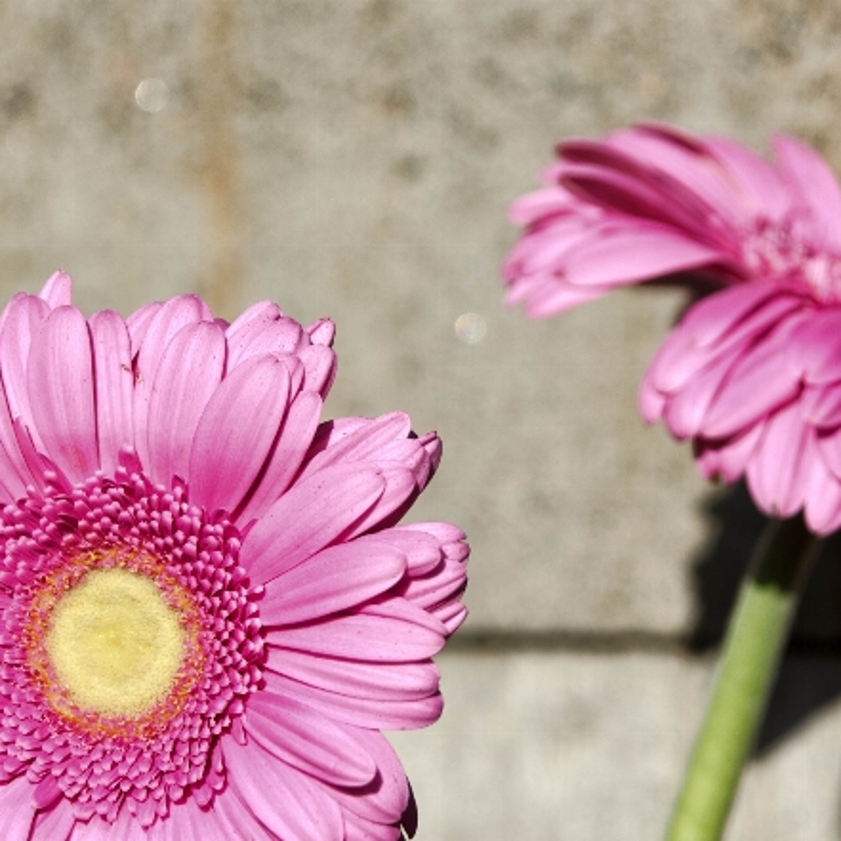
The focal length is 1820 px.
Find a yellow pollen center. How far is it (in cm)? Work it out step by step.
Location: (115, 643)
Edges: (96, 569), (132, 716)
Size in the image = √((132 − 96)² + (716 − 569)²) = 151 px
True size ≈ 2.3 cm
Distance = focal length × true size ÷ size in the image = 1820 × 2.3 ÷ 151 = 27.7 cm
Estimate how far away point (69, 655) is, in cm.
27.6
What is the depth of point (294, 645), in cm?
25.9
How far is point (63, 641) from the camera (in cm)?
27.6
